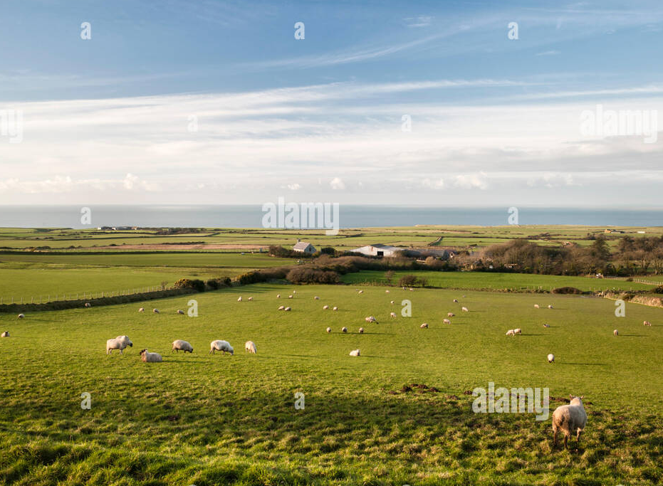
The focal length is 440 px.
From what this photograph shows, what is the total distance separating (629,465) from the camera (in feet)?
37.8

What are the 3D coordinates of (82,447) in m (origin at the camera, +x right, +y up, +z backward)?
(-6.21, -5.10, -10.38)

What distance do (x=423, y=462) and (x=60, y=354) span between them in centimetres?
2050

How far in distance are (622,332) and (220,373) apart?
33941mm

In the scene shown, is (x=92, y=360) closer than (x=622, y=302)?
Yes

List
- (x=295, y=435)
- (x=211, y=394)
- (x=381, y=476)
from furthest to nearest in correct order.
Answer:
1. (x=211, y=394)
2. (x=295, y=435)
3. (x=381, y=476)

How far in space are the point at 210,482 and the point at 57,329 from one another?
1228 inches

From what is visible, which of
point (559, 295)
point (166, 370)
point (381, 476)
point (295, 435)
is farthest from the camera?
point (559, 295)

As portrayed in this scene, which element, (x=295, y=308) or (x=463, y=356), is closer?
(x=463, y=356)

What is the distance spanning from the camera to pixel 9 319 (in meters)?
36.5

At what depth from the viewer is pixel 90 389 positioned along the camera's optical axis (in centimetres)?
1657

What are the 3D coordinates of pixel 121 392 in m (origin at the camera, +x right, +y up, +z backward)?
(-8.24, -5.87, -16.46)

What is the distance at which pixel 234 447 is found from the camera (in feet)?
38.5

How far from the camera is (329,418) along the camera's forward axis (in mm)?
14479

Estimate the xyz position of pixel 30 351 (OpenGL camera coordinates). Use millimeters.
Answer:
(-16721, -6089, -23073)

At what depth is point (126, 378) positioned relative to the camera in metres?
18.5

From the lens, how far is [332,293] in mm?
65047

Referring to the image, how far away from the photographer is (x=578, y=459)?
11868 mm

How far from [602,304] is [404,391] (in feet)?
170

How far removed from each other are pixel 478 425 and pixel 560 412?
2434 mm

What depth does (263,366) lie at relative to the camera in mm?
22177

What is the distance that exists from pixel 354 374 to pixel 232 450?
34.7 ft
